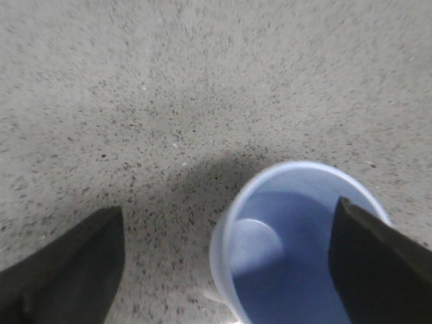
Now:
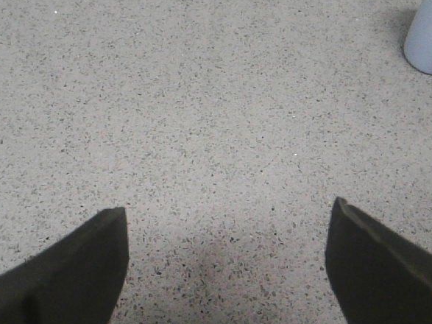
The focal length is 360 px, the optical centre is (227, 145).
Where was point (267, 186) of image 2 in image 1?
out of view
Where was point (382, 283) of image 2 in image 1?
on the gripper
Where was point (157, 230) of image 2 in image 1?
out of view
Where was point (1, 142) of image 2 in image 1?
out of view
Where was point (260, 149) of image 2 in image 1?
out of view
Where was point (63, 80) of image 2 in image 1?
out of view
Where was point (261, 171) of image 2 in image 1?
out of view
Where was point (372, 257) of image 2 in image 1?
on the gripper
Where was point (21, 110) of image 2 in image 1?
out of view
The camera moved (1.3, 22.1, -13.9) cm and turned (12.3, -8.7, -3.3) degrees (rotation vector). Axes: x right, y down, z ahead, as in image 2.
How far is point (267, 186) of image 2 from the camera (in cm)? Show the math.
Same point in image 1: out of view, so can't triangulate
Estimated depth ≈ 29.2 cm
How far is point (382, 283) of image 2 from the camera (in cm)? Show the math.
Same point in image 1: it moves with the camera, so can't triangulate
Estimated depth ≈ 8.4 cm
